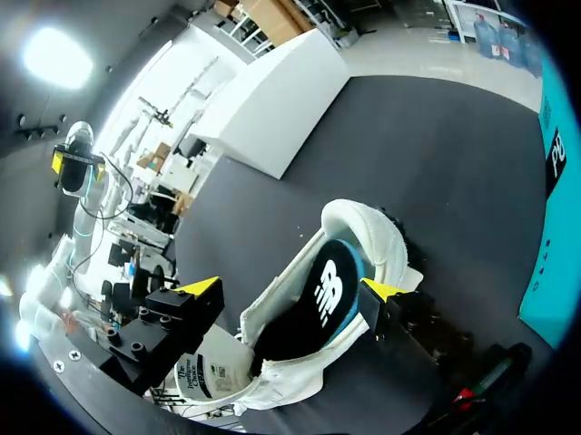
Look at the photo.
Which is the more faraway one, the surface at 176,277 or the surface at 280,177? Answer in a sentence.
The more distant is the surface at 176,277.
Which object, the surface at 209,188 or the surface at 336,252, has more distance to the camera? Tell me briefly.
The surface at 209,188.
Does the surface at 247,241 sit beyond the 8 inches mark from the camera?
Yes
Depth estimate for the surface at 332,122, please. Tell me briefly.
About 12.7 inches from the camera.
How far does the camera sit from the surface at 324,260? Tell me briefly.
Depth: 5.6 inches.
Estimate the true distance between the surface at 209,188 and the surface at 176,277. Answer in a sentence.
That's roughly 62.7 inches.
